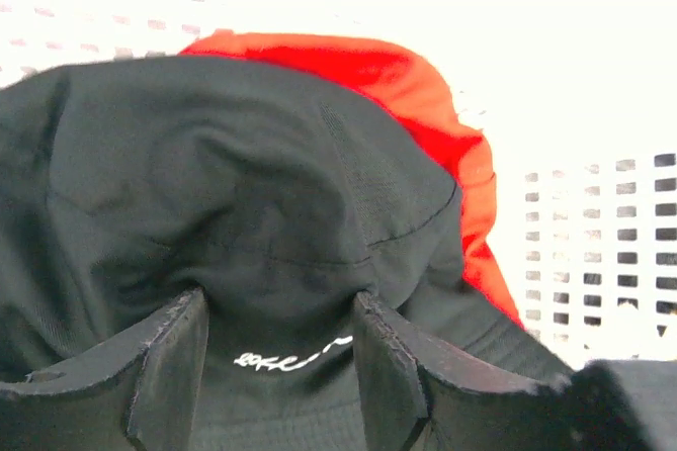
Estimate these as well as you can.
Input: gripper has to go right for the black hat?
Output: no
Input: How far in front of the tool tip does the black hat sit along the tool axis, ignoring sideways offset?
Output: 0.015 m
